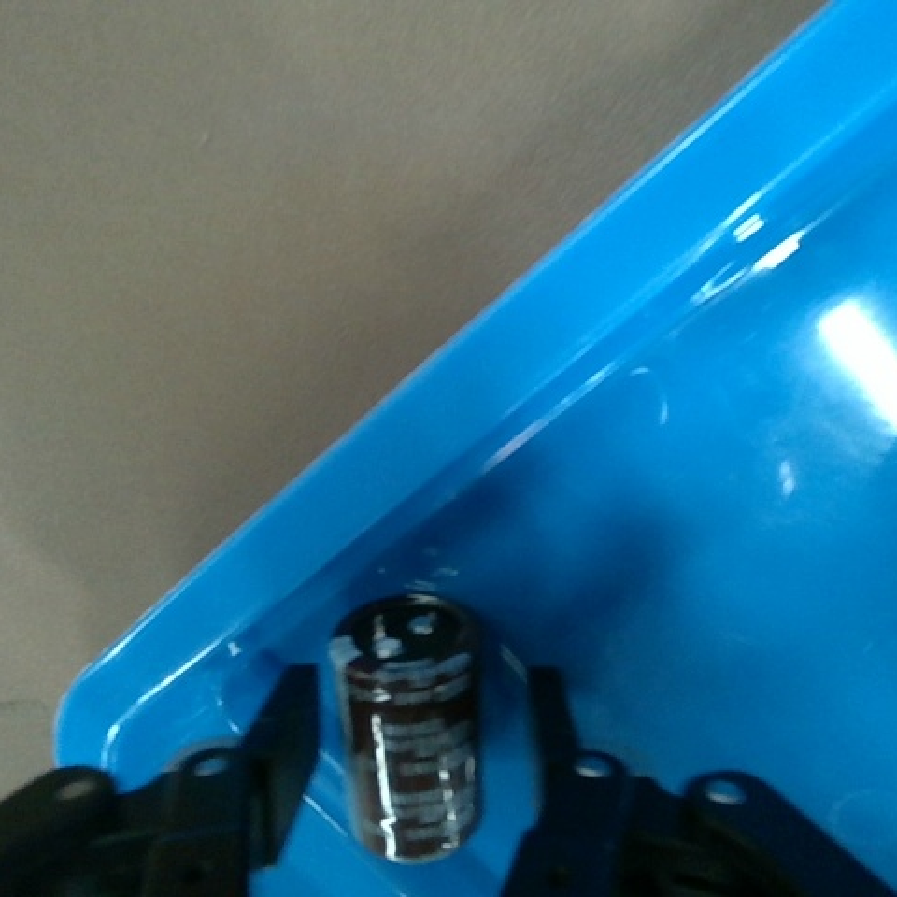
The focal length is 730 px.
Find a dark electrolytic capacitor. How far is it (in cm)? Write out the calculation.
Position in the image: (408, 739)
Opposite edges: (401, 595), (416, 862)
Size in the image = sqrt((416 - 401)^2 + (862 - 595)^2) = 267 px
Physical size ≈ 5.3 cm
Distance = focal length * physical size / size in the image = 730 * 5.3 / 267 = 14.5 cm
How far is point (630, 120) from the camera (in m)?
0.12
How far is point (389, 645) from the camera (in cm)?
13.5
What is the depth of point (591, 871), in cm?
8.5
